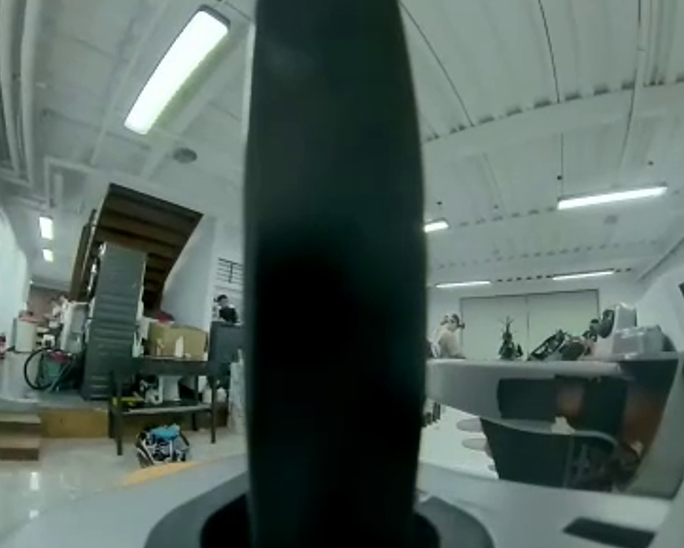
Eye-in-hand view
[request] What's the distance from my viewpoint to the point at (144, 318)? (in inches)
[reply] About 118.9 in from the camera.
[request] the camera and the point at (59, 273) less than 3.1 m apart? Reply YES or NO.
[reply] NO.
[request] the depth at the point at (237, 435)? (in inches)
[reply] Depth: 105.4 in.
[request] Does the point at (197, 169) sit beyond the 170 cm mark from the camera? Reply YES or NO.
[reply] YES.
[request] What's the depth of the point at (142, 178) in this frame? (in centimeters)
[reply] Looks like 249.3 cm.
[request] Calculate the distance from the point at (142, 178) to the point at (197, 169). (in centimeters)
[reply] About 58.9 cm.
